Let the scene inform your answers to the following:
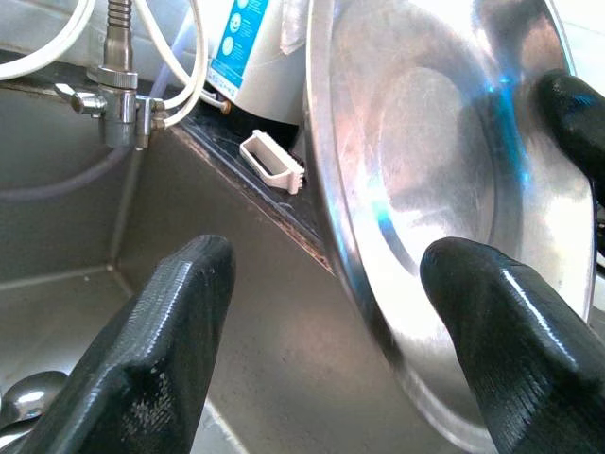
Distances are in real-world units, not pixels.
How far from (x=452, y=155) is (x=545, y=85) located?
0.230 feet

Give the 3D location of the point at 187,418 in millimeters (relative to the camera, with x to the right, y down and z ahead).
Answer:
(-22, 36, 68)

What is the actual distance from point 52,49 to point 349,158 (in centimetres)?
33.4

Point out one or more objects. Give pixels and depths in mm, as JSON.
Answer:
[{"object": "plate", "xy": [425, 181], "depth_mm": 154}]

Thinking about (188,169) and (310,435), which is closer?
(310,435)

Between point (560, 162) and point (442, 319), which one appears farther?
point (560, 162)

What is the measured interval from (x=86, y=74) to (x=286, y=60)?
0.660 ft

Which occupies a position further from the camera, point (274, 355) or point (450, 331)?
point (274, 355)

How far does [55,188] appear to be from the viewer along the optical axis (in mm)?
378

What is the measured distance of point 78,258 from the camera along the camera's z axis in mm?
449

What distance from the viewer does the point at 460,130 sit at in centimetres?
17.4

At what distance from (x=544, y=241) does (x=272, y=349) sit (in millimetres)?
231

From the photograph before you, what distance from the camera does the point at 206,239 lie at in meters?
0.092

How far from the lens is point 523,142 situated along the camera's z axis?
0.634 feet

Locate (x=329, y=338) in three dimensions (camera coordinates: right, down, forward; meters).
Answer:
(0.018, 0.089, 0.294)

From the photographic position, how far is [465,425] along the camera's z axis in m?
0.097

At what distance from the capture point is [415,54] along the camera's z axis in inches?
6.14

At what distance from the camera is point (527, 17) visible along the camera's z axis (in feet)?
0.598
